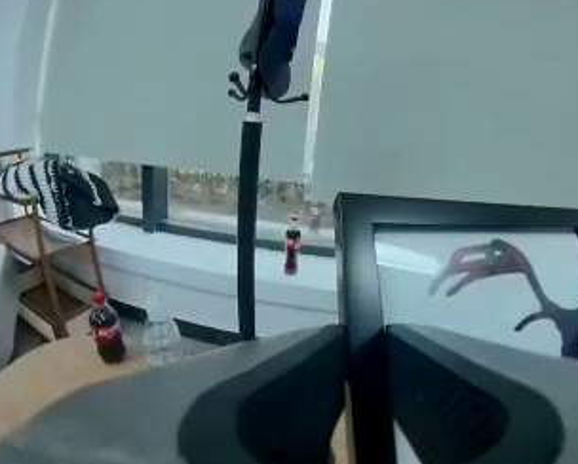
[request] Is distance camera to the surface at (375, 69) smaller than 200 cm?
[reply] yes
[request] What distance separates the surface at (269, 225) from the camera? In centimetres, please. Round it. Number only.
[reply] 145
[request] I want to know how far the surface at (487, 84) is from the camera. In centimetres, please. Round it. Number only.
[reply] 87
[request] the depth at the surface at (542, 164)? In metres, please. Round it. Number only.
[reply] 0.90
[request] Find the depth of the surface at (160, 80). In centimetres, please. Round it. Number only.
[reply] 122
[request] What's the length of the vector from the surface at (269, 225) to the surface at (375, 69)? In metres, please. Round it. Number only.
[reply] 0.88
